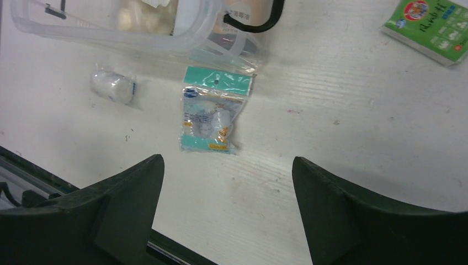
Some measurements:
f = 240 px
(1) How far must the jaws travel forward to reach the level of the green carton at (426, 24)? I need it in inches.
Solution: 3.6
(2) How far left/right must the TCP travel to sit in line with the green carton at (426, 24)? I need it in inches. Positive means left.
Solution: -5.8
